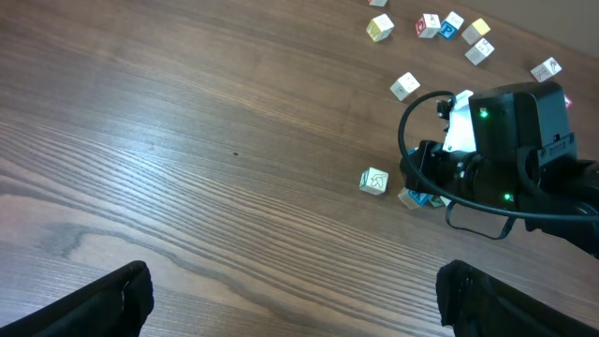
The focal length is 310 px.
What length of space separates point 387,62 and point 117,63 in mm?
439

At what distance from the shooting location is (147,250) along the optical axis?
38.8 cm

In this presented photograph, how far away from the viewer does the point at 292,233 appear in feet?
1.40

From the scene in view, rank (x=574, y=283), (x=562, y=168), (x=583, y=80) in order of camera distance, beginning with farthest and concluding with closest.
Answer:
(x=583, y=80) > (x=574, y=283) > (x=562, y=168)

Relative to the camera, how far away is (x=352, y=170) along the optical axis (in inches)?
18.50

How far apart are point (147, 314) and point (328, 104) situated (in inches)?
17.20

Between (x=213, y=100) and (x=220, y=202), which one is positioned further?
(x=213, y=100)

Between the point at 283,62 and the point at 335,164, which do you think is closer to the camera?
the point at 335,164

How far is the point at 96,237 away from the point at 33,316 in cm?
38.6

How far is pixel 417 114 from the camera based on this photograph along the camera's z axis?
1.708 ft

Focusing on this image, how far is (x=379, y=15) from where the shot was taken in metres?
0.56

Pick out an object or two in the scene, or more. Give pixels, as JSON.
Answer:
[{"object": "circle", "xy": [417, 197]}]

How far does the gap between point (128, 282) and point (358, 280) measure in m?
0.39

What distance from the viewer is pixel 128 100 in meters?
0.44

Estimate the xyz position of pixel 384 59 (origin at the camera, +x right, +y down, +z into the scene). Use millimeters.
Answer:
(149, -195, 539)

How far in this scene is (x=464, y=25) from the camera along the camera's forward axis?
0.60m

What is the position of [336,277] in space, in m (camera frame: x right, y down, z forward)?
(0.050, 0.150, 0.422)

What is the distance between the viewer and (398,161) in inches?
19.25
